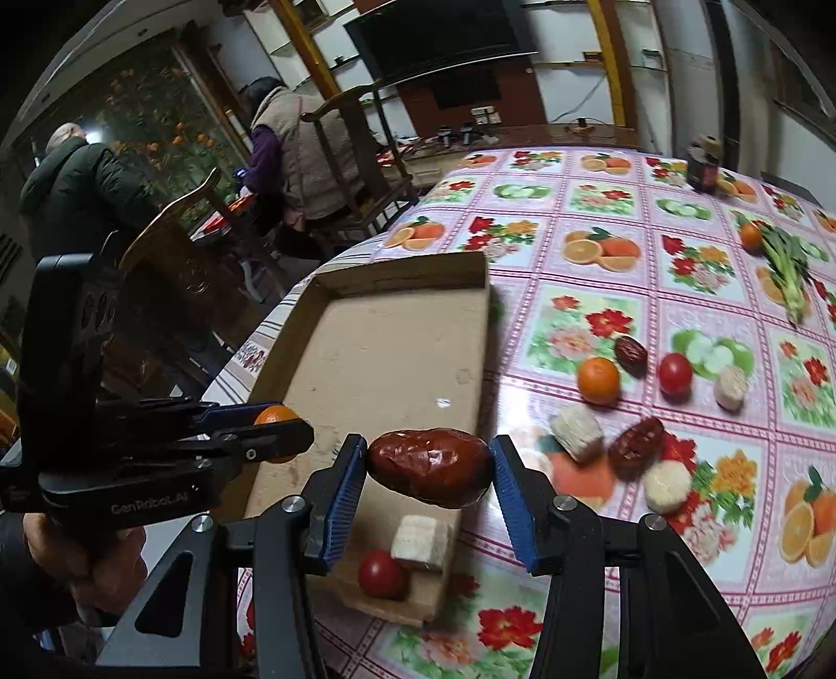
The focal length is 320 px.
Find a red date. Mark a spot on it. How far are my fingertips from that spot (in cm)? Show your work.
Where the fingertips would meet: pixel (428, 448), depth ≈ 12.9 cm
Red date: pixel (430, 466), depth ≈ 10.5 cm
Ahead = object depth - fingertip depth = 10.5 - 12.9 = -2.4 cm
Right of the fingertips ≈ 0.0 cm
Down from the fingertips ≈ 0.0 cm
Total distance = √(ahead² + right² + down²) = √((-2.4)² + 0.0² + 0.0²) = 2.4 cm
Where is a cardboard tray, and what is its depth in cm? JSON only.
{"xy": [397, 335], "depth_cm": 31.2}
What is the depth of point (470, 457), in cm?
10.6
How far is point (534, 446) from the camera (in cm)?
21.3
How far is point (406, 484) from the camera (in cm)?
10.8
